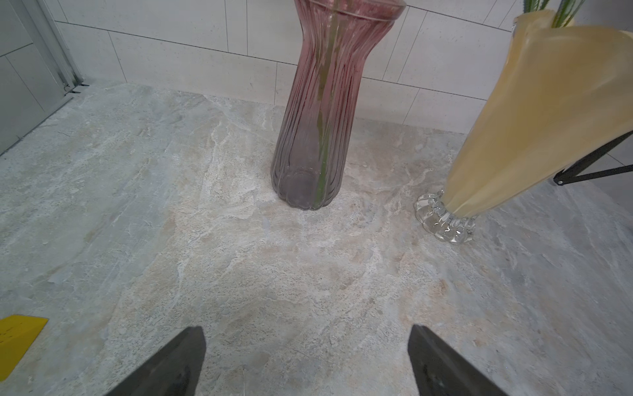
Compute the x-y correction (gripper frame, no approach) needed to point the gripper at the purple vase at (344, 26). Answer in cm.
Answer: Right: 2.9 centimeters, up: 12.9 centimeters
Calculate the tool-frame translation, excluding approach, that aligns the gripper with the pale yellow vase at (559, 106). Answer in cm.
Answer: Right: 20.5 centimeters, up: 7.5 centimeters
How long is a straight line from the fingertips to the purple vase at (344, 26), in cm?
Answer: 21.0 centimeters
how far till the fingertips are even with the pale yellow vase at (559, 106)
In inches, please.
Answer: 5.3 inches
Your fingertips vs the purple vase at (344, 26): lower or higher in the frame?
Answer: Lower
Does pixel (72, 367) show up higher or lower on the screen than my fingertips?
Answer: Lower
